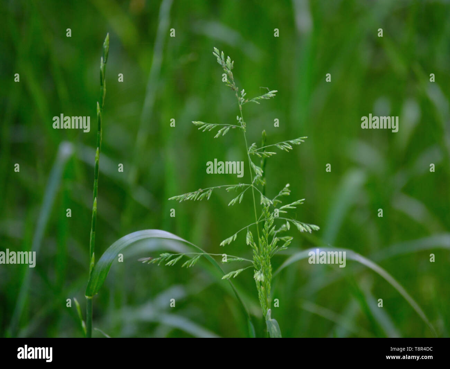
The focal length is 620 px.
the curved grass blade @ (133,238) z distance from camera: 29.5 centimetres.
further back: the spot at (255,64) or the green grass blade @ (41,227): The spot at (255,64).
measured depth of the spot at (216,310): 45.3 centimetres.
